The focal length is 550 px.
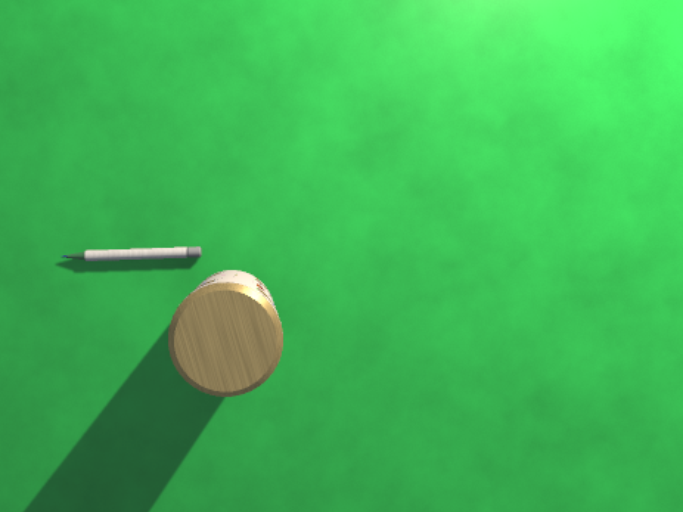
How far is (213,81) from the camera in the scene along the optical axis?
413 mm

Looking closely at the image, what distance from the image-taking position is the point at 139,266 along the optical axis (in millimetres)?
407

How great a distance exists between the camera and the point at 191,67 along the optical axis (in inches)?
16.11

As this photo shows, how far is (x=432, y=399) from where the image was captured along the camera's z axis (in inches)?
17.75

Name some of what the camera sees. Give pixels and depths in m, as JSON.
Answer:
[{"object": "pen", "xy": [137, 254], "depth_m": 0.399}, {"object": "can", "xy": [226, 335], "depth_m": 0.301}]

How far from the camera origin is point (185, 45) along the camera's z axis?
1.338 feet

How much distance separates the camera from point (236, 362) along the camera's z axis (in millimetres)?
302

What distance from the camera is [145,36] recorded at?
402 millimetres

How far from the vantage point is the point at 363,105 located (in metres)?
0.433
